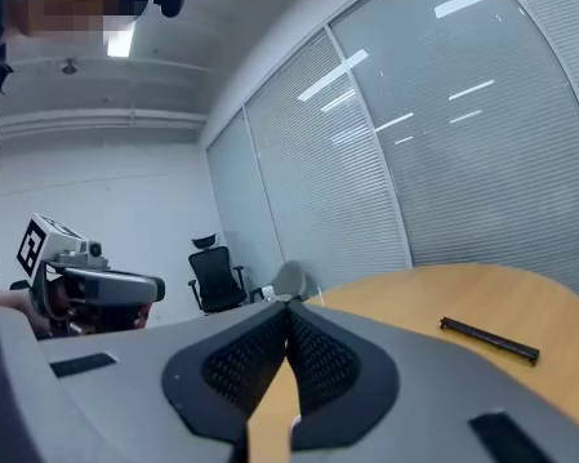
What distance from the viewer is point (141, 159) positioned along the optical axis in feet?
6.989

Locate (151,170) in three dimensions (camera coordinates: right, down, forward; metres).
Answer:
(-1.862, -0.768, 2.212)

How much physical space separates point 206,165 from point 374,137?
2.436 metres

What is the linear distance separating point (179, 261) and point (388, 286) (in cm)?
243.9

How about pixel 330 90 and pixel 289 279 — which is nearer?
pixel 330 90

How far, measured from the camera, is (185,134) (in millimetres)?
2512

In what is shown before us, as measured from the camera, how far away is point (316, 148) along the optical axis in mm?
1295

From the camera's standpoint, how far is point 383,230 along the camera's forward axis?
111.5 cm

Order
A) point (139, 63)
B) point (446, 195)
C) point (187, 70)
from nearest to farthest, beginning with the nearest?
point (446, 195), point (139, 63), point (187, 70)

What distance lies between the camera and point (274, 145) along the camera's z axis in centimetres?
157.8

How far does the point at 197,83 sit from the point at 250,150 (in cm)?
162.6

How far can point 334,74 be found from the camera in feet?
3.343

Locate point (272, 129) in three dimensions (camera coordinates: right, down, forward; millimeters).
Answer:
(-148, -880, 1537)

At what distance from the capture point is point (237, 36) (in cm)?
151.8

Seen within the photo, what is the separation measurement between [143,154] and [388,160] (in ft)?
9.448

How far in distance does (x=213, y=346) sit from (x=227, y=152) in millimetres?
2402

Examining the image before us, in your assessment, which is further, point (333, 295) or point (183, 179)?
point (183, 179)

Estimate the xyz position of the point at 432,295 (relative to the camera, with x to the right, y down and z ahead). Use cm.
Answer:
(50.8, 24.4, 59.8)

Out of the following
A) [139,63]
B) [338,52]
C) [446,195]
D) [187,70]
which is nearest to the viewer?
[446,195]

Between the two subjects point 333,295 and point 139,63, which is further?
point 139,63

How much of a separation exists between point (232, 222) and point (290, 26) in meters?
2.170

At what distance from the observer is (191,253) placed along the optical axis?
2464 mm

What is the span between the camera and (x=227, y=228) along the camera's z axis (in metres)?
2.553
